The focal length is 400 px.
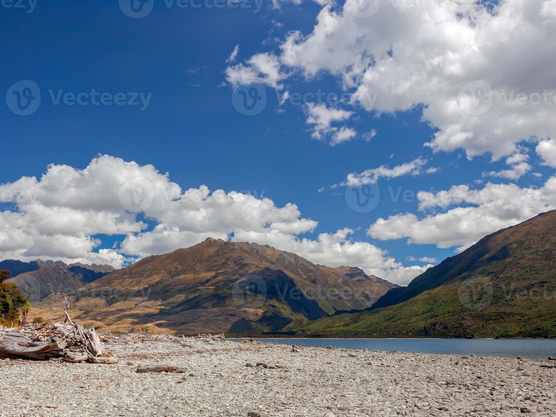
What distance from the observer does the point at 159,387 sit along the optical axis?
22928 millimetres

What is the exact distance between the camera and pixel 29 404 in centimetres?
1733

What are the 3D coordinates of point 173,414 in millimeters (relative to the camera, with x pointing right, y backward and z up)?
(-4393, -16833, -8689)

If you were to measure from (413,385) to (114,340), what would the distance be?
45.7m

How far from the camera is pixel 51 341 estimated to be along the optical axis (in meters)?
32.9

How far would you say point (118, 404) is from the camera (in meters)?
18.5

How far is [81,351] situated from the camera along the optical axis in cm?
3419

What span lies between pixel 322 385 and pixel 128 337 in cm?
5296

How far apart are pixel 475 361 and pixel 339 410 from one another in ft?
129

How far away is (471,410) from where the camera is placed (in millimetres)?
20057

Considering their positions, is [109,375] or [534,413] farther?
[109,375]

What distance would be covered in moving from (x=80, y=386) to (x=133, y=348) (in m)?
27.7

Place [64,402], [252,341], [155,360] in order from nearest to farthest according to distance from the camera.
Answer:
[64,402]
[155,360]
[252,341]

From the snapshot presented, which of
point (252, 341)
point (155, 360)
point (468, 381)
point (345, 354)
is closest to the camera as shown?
point (468, 381)

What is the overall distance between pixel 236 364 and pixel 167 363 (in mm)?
6011

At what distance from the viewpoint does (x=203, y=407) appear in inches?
728

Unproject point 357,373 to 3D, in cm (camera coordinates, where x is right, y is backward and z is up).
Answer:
(662, -3349, -1385)

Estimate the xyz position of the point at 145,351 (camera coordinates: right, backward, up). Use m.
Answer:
(-15.42, -46.62, -16.68)

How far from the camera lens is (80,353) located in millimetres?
33690

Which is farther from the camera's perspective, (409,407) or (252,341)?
(252,341)

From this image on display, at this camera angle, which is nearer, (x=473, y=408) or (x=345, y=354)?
(x=473, y=408)

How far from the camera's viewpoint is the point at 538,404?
74.3ft

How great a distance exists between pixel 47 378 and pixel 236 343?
1938 inches
